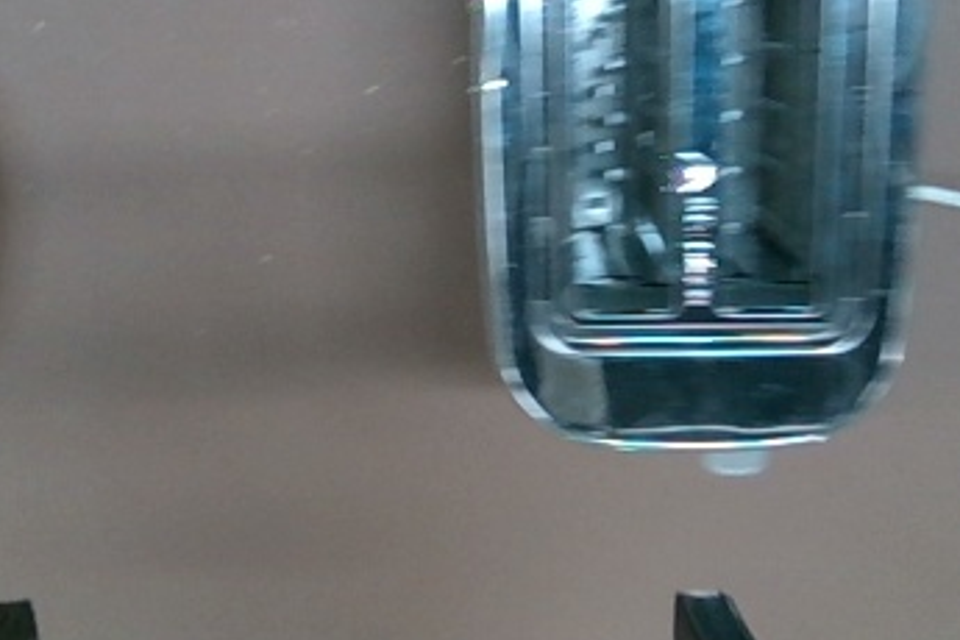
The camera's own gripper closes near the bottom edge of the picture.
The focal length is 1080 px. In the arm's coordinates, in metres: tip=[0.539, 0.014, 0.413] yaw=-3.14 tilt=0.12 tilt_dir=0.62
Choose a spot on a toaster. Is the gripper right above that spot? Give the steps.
Toaster: at (702, 207)
Where the gripper would land: (478, 192)
Offset right in the image ≈ 0.089 m
Offset up in the image ≈ 0.022 m
Image right, in the arm's axes = (cos(yaw), sin(yaw)) = (cos(-3.14), sin(-3.14)) = (-1.000, -0.002)
Image up, in the arm's axes = (-sin(yaw), cos(yaw)) = (0.002, -1.000)
Move = offset right × image right + offset up × image up = 0.089 × (-1.000, -0.002) + 0.022 × (0.002, -1.000) = (-0.089, -0.022) m
Target = tip + move = (0.539, 0.014) + (-0.089, -0.022) = (0.450, -0.008) m
Distance to move = √((-0.089)² + (-0.022)²) = 0.092 m
Lined up (within 0.02 m)? 0.092 ≥ 0.02, so no
